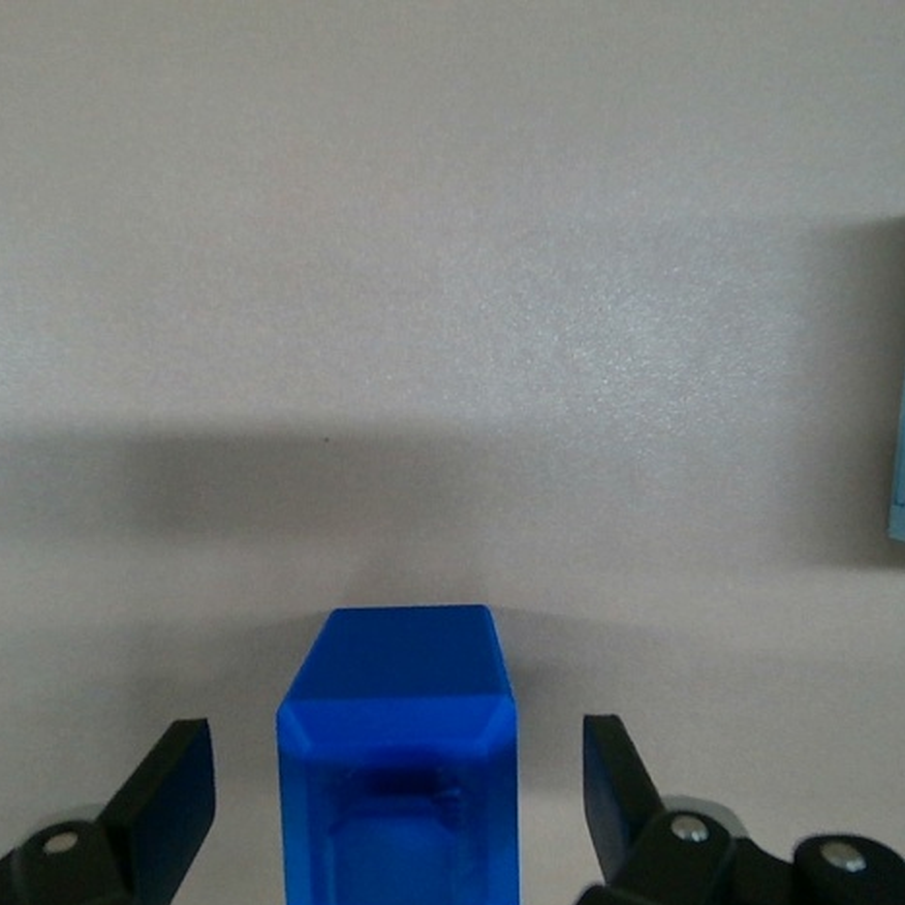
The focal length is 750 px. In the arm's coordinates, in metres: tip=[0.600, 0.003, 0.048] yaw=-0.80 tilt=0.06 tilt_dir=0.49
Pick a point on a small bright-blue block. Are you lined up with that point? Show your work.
Small bright-blue block: at (396, 716)
Where the gripper would land: (403, 723)
Offset right in the picture ≈ -0.002 m
Offset up in the picture ≈ 0.007 m
Picture right, in the arm's axes = (cos(yaw), sin(yaw)) = (cos(-0.80), sin(-0.80)) = (0.697, -0.717)
Picture up, in the arm's axes = (-sin(yaw), cos(yaw)) = (0.717, 0.697)
Move = offset right × picture right + offset up × picture up = -0.002 × (0.697, -0.717) + 0.007 × (0.717, 0.697) = (0.004, 0.006) m
Goal = tip + move = (0.600, 0.003) + (0.004, 0.006) = (0.604, 0.009) m
Distance to move = √(0.004² + 0.006²) = 0.007 m
Lined up (within 0.02 m)? 0.007 < 0.02, so yes
